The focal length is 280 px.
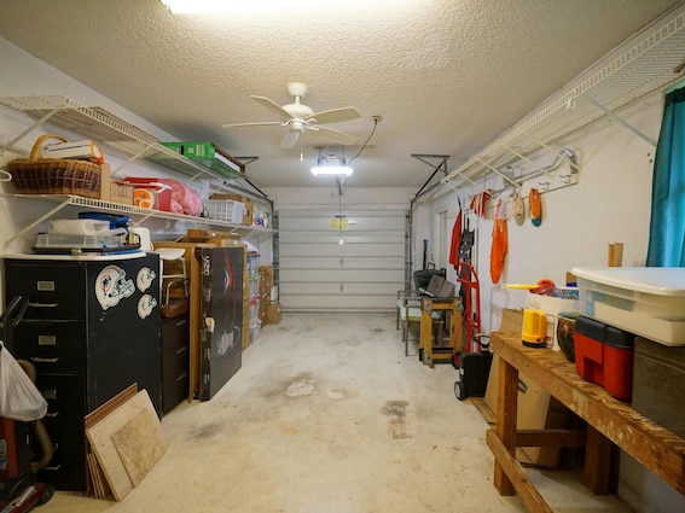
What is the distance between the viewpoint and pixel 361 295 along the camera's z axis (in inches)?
240

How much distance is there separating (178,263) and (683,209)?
3.41 m

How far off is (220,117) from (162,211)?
3.36 feet

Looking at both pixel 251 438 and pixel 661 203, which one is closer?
pixel 661 203

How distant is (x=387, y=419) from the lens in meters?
2.30

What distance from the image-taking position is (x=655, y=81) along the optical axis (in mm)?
1359

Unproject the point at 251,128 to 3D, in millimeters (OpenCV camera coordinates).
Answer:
(-917, -1308, 2879)

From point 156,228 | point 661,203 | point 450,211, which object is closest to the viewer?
point 661,203

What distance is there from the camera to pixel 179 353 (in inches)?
97.9

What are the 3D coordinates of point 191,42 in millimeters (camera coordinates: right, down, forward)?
(-866, -1233, 1633)

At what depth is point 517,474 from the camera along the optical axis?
1315mm

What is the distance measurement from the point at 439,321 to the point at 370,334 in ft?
4.05

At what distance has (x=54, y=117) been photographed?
1891 mm

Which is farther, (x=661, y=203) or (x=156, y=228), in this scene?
(x=156, y=228)

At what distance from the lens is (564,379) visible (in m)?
1.02

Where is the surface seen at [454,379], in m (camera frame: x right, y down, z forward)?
(1.22, 1.33, 3.00)

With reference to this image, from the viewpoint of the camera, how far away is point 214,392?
2668 millimetres

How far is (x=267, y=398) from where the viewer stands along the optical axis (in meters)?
2.64

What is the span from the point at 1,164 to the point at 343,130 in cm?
245

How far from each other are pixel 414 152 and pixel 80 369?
12.2 ft

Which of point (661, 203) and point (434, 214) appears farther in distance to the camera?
point (434, 214)

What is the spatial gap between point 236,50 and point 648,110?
90.4 inches

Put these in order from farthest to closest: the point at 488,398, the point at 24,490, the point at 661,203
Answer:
the point at 488,398 > the point at 24,490 > the point at 661,203
